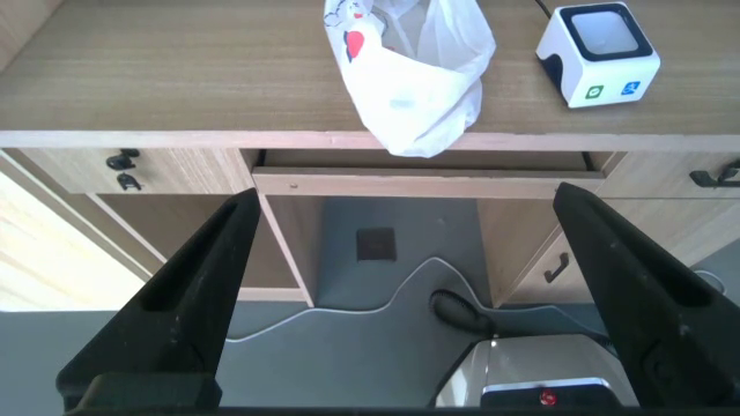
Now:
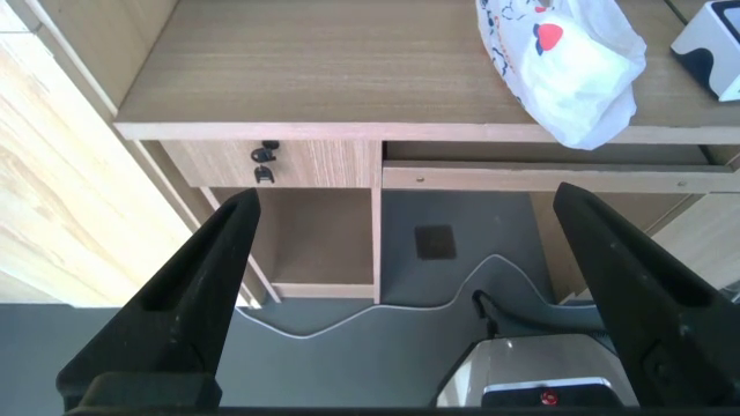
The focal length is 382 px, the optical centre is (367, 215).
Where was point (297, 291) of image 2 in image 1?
hidden
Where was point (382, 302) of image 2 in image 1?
[316, 305]
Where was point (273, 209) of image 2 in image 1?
[206, 213]
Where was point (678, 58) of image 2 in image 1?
[541, 63]
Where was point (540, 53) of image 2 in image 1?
[350, 61]
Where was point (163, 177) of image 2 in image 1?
[39, 184]
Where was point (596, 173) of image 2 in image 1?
[467, 179]
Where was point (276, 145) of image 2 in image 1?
[136, 152]
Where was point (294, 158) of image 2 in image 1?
[159, 166]
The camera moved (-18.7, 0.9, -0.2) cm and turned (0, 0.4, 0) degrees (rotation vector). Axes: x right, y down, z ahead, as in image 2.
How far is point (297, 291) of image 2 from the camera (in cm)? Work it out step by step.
In image 1: hidden, so can't triangulate
Depth by eye: about 99.9 cm
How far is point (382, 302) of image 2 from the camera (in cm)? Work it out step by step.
In image 1: (316, 305)
Lens distortion: small
Corrected for the turn = (316, 305) rotated by (0, -0.4, 0) degrees = (313, 305)
Parallax in x = 313 - 382 = -69 px
Pixels from centre = 313 - 367 = -54 px
Depth = (focal length * move right - pixels from centre * move ahead) / parallax = (382 * (-18.7) - (-54) * (-0.2)) / (-69) = (-7143.4 - 10.8) / (-69) = -7154.2 / (-69) = 103.7 cm
